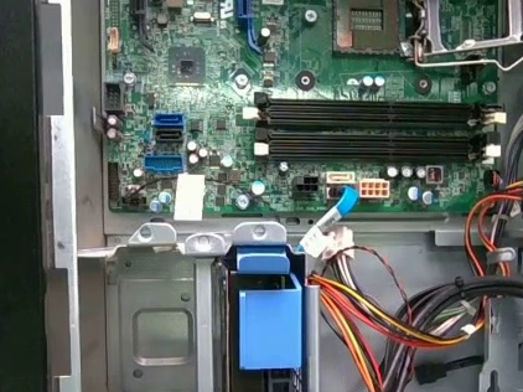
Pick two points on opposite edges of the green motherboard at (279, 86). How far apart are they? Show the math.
Physical size ≈ 24.0 cm
Endpoints: (104, 86), (496, 86)
Size in the image = 496 − 104 = 392 px
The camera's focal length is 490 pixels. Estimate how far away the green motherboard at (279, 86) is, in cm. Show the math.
Distance = focal length × physical size / size in the image = 490 × 24.0 / 392 = 30.0 cm
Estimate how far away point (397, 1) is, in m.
0.298
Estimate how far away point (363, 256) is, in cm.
31.6
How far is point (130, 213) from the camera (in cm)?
29.4
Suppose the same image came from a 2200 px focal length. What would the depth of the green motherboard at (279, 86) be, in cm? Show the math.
Distance = focal length × physical size / size in the image = 2200 × 24.0 / 392 = 134.7 cm
